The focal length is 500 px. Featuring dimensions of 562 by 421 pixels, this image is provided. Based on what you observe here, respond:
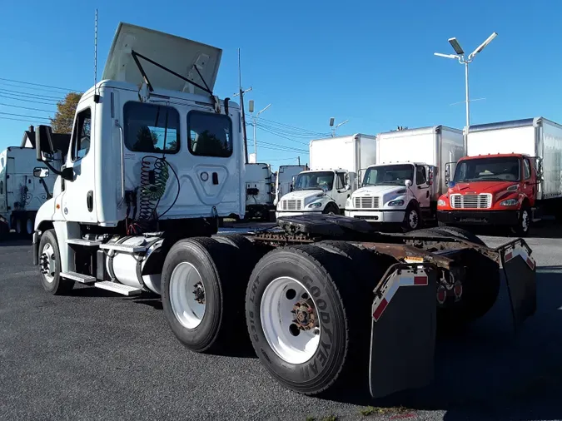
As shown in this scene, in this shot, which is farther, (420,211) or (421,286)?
(420,211)

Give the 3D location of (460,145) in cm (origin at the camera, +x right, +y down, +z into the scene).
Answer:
(649, -237, 1805)

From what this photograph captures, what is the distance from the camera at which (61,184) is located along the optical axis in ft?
23.5

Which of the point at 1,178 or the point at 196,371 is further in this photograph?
the point at 1,178

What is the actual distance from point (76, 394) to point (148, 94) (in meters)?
3.83

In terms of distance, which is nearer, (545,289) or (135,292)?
(135,292)

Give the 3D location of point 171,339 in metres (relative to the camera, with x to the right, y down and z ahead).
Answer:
(-1.15, 1.35, 5.21)

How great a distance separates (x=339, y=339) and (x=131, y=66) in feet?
16.7

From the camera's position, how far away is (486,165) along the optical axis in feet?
50.4

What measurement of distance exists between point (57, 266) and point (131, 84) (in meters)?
2.91

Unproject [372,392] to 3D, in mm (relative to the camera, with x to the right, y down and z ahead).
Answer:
(581, 1154, 3158)

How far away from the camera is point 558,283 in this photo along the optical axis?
293 inches

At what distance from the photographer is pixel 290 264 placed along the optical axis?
3748 millimetres

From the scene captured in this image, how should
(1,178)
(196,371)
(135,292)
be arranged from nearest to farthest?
1. (196,371)
2. (135,292)
3. (1,178)

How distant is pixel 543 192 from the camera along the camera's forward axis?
1593 cm

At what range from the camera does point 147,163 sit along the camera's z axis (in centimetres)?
628

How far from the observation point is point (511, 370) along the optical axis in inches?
164

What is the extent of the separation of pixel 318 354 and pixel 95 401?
1708 millimetres

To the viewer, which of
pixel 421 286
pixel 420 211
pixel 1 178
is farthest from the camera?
pixel 1 178

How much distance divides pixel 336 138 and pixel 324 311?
16607 millimetres

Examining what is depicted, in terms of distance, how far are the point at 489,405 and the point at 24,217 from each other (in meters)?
20.3

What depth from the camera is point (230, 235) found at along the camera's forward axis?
5039 millimetres

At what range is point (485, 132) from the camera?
53.4ft
